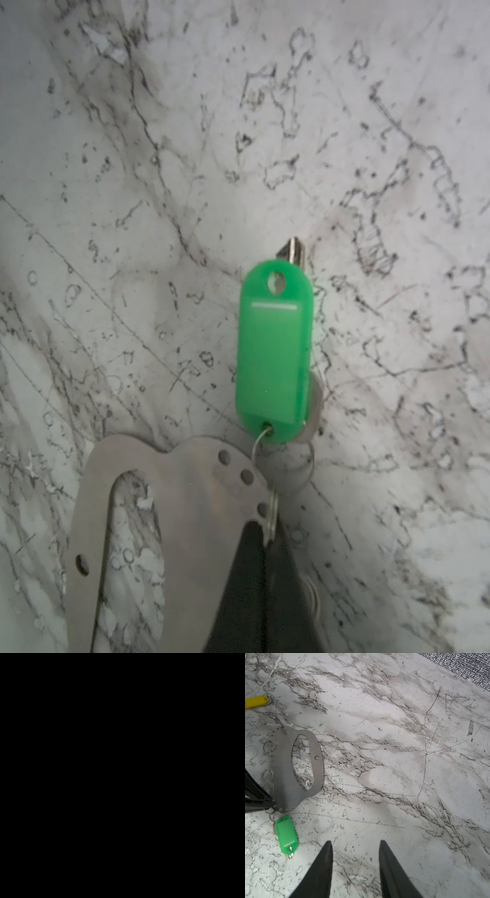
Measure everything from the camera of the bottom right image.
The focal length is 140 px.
how much further forward from the fingertips to the green tag at (287, 835)
Use cm.
7.0

Tell me whether the green tag at (287, 835) sits left of the fingers.
yes

